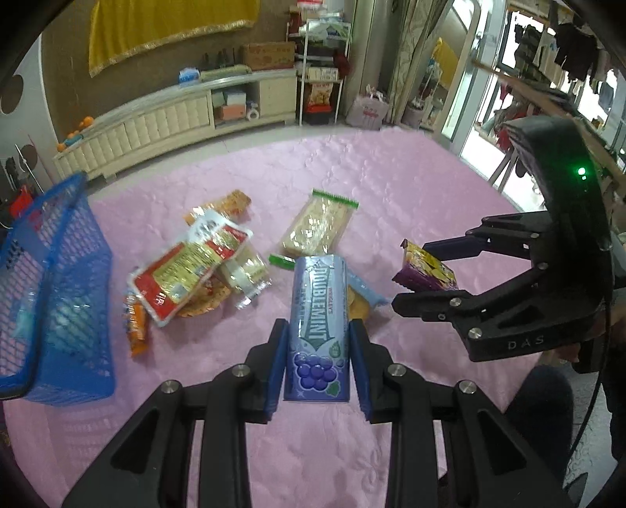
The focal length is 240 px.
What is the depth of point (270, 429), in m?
0.160
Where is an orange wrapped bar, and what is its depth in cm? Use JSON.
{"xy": [137, 324], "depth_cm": 17.8}
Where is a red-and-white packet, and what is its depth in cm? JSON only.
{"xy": [188, 270], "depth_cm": 21.9}
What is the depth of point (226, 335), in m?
0.207
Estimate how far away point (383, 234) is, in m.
0.301
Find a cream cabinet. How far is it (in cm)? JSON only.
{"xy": [164, 121], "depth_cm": 99.9}
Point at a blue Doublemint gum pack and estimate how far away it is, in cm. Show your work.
Location: (319, 324)
Opposite edges: (289, 328), (348, 328)
Span in pixels = 348 − 289 = 59 px
Physical span ≈ 2.8 cm
Distance from the camera = focal length × physical span / span in pixels = 240 × 2.8 / 59 = 11.4 cm
